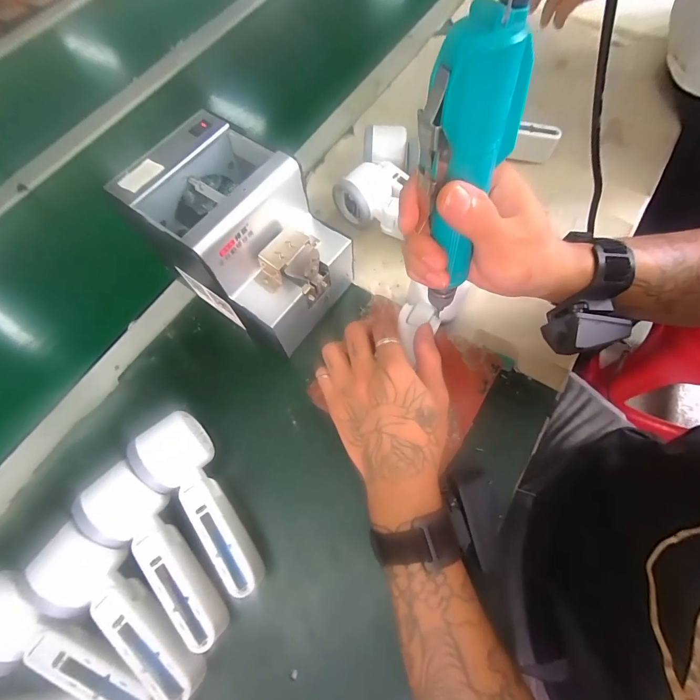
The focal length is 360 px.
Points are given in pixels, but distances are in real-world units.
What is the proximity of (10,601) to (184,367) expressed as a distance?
22.6cm

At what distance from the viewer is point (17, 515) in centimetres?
33.1

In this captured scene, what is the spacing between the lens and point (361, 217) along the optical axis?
1.453 ft

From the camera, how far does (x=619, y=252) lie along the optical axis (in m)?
0.268

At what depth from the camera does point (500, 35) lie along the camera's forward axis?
145mm

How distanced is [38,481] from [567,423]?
607 millimetres

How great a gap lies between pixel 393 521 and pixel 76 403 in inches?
13.95

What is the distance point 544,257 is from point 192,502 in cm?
33.5

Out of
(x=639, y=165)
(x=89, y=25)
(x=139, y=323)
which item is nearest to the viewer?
(x=139, y=323)

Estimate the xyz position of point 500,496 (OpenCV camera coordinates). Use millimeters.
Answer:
(142, 138, 338)

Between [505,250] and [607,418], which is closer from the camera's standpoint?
[505,250]

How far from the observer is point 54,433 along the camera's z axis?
37.3 centimetres

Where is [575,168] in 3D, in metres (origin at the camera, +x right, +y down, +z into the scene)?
(0.300, -0.242, 0.478)

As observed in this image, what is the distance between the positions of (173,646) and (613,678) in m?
0.363

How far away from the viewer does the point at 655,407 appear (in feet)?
3.401

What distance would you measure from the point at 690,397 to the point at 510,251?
1225 millimetres

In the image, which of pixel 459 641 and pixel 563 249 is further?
pixel 563 249

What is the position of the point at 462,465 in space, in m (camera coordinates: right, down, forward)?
(0.110, 0.112, 0.349)

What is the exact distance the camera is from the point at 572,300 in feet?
0.944

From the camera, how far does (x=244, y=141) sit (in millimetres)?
328

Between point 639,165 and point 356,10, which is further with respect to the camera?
point 356,10

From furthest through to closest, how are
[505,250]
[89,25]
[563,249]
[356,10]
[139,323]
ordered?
1. [89,25]
2. [356,10]
3. [139,323]
4. [563,249]
5. [505,250]

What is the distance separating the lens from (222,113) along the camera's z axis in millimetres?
1186
